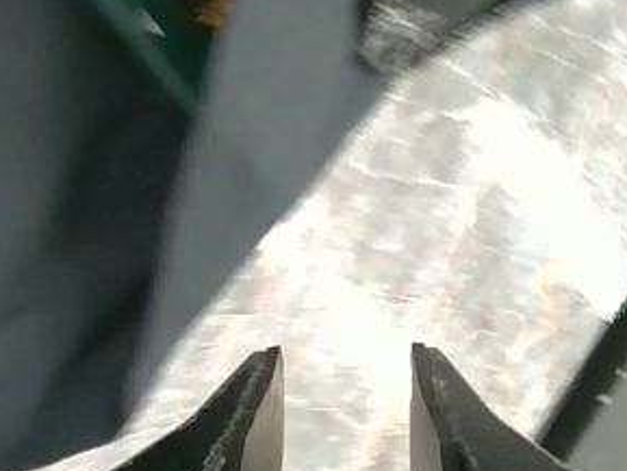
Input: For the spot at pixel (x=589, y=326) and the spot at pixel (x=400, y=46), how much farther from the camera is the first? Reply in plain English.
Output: Close to 88 mm.
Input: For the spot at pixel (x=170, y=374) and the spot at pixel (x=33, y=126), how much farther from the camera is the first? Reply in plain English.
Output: Close to 30 mm.
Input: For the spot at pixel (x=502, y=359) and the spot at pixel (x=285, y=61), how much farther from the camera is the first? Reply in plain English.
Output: Close to 79 mm.
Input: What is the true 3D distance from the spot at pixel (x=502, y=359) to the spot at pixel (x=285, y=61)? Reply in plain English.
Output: Around 128 mm.
